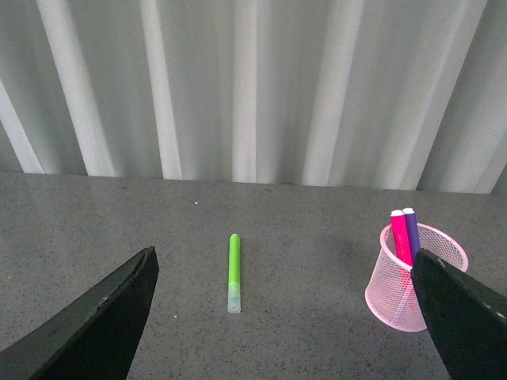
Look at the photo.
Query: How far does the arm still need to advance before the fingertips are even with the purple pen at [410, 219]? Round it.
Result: 0.21 metres
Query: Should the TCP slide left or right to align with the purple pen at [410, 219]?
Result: Right
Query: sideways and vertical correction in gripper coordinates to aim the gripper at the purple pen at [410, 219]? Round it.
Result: 0.16 metres right, 0.13 metres down
